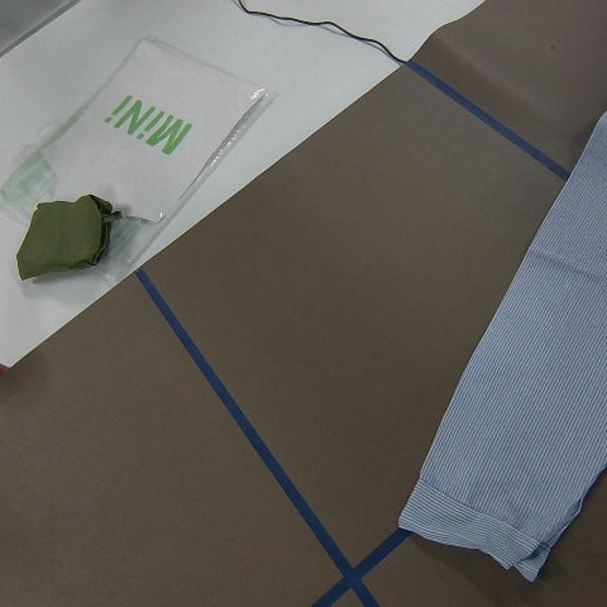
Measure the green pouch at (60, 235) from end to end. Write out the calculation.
Real size ≈ 12.1 cm
Edges: (23, 242), (110, 226)
Size in pixels = √((110 - 23)² + (242 - 226)²) = 88 px
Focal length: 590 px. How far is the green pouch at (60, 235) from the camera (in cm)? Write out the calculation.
Depth = focal length × real size / size in pixels = 590 × 12.1 / 88 = 81.1 cm
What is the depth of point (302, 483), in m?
0.519
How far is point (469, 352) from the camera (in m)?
0.538
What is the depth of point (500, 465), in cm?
48.5
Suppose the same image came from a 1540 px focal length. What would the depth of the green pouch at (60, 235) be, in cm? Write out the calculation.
Depth = focal length × real size / size in pixels = 1540 × 12.1 / 88 = 211.8 cm
